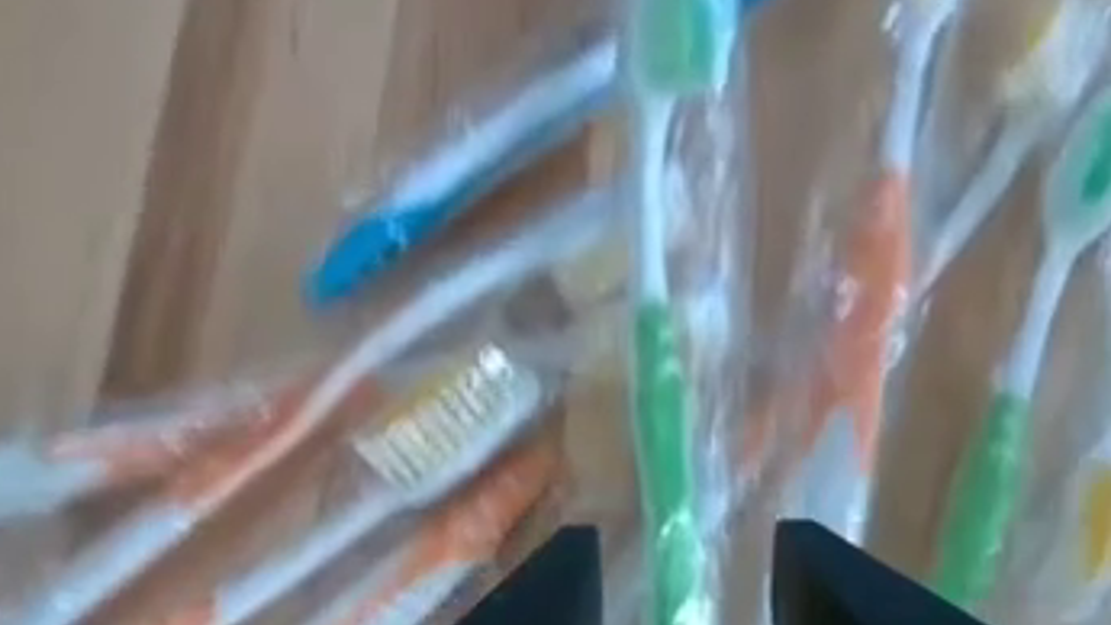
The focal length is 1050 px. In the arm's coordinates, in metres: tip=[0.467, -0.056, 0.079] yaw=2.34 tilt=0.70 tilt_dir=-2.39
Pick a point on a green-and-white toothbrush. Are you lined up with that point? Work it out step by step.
Green-and-white toothbrush: pixel (1093, 172)
Spot straight below the gripper: (662, 622)
Error right in the picture ~ 0.086 m
Error up in the picture ~ 0.087 m
Picture right, in the arm's axes = (cos(yaw), sin(yaw)) = (cos(2.34), sin(2.34)) = (-0.696, 0.718)
Picture up, in the arm's axes = (-sin(yaw), cos(yaw)) = (-0.718, -0.696)
Move = error right * picture right + error up * picture up = 0.086 * (-0.696, 0.718) + 0.087 * (-0.718, -0.696) = (-0.122, 0.001) m
New position = tip + move = (0.467, -0.056) + (-0.122, 0.001) = (0.345, -0.055) m
Length of the move = sqrt((-0.122)**2 + 0.001**2) = 0.122 m
Lined up (within 0.02 m)? 0.122 >= 0.02, so no
